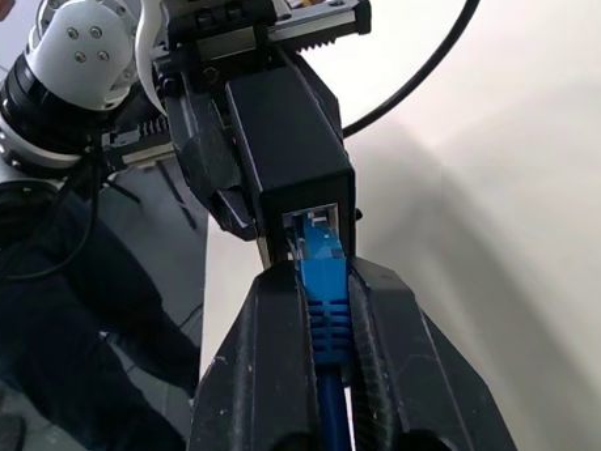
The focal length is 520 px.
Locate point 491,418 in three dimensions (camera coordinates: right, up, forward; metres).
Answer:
(0.023, -0.024, 0.064)

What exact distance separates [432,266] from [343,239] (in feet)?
0.443

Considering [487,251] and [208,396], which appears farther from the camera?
[487,251]

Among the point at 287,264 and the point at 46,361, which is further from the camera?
the point at 46,361

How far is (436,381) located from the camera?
65 mm

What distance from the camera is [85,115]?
0.877ft

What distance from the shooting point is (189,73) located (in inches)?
5.64

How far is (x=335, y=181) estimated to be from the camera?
10.1 centimetres

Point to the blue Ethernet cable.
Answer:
[326, 307]

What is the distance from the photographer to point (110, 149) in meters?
0.220

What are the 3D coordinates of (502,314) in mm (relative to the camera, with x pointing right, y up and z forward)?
(77, -34, 202)

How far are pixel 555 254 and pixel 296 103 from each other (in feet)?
0.465

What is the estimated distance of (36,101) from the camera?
0.256 m

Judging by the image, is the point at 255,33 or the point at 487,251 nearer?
the point at 255,33

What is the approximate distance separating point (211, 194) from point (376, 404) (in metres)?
0.068

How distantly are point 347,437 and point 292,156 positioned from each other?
0.179 feet

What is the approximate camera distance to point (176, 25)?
5.87 inches

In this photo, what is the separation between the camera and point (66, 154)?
11.24 inches
